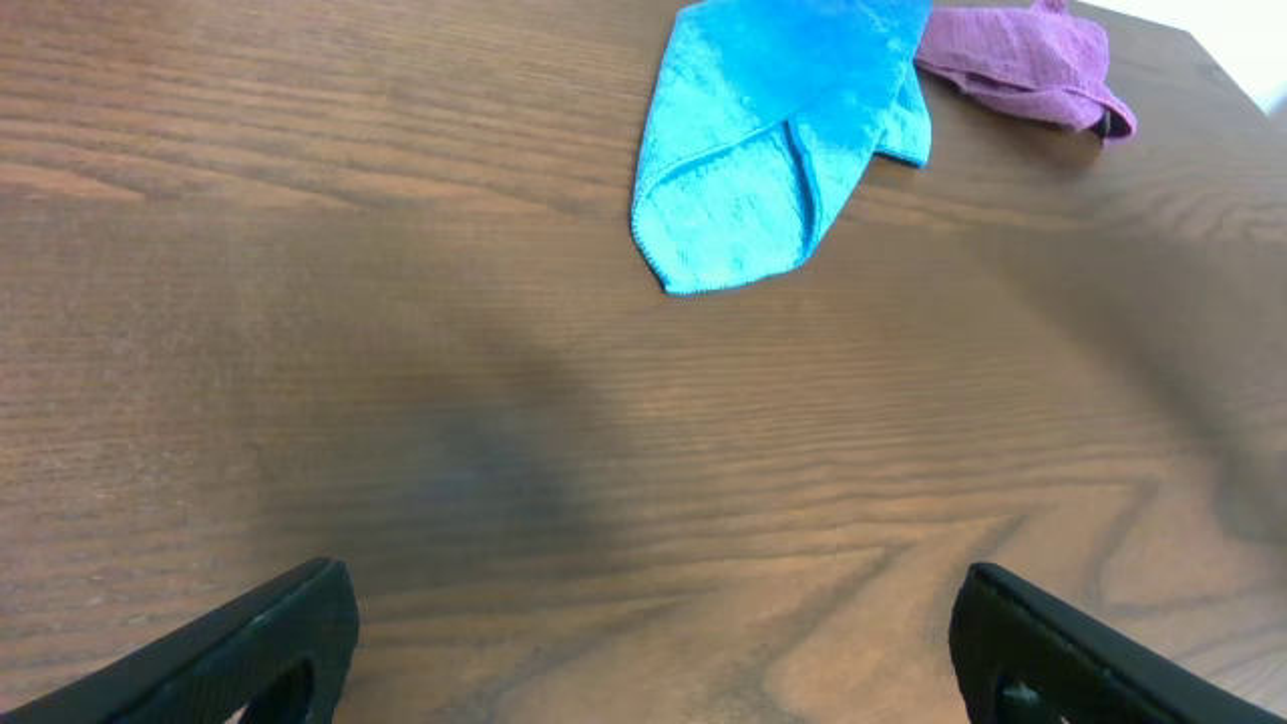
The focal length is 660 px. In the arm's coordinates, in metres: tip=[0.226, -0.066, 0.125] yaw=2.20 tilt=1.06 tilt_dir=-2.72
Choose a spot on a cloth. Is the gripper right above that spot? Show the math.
Cloth: pixel (789, 89)
Going straight down, the gripper lands at: (492, 687)
Offset right in the picture: about 0.137 m
Offset up in the picture: about 0.344 m
Picture right, in the arm's axes = (cos(yaw), sin(yaw)) = (cos(2.20), sin(2.20)) = (-0.589, 0.808)
Picture up, in the arm's axes = (-sin(yaw), cos(yaw)) = (-0.808, -0.589)
Move = offset right * picture right + offset up * picture up = 0.137 * (-0.589, 0.808) + 0.344 * (-0.808, -0.589) = (-0.359, -0.092) m
Goal = tip + move = (0.226, -0.066) + (-0.359, -0.092) = (-0.133, -0.158) m
Length of the move = sqrt((-0.359)^2 + (-0.092)^2) = 0.371 m
Lined up (within 0.02 m)? 0.371 >= 0.02, so no
